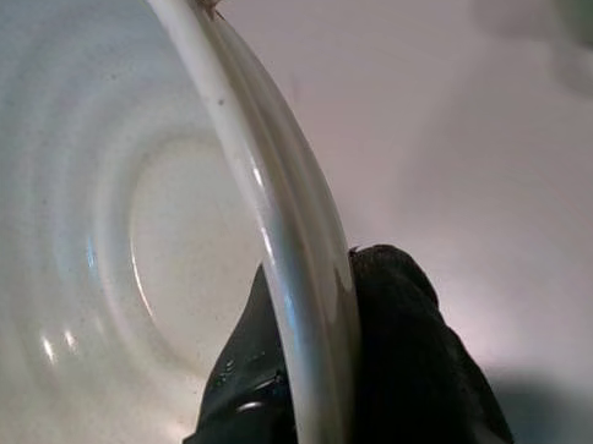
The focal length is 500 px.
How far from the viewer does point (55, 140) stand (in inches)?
5.71

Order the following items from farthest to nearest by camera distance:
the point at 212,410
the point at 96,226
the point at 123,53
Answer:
the point at 96,226
the point at 123,53
the point at 212,410

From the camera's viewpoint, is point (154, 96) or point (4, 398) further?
point (4, 398)

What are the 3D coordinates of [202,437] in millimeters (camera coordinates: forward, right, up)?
(64, -12, -28)

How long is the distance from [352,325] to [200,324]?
0.088 meters

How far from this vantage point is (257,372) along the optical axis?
63 mm

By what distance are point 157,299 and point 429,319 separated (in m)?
0.107

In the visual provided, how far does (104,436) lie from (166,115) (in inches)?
4.23

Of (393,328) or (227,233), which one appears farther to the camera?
(227,233)

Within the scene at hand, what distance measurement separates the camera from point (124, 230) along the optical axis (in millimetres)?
153

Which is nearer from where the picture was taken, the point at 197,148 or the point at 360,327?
the point at 360,327

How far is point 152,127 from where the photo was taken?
130 millimetres

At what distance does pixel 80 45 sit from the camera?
121mm

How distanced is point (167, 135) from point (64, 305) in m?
0.075

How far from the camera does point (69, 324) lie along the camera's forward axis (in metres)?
0.166

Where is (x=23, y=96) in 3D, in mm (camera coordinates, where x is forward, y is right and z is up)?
(138, -77, 36)

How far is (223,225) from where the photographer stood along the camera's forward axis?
0.419 ft

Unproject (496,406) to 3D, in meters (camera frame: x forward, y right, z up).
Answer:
(0.066, 0.026, -0.024)

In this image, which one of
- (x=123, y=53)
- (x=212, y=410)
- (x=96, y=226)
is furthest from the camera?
(x=96, y=226)

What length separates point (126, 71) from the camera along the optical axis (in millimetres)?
121

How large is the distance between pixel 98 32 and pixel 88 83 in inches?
0.70

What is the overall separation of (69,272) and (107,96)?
0.211 feet

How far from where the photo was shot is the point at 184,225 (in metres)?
0.138
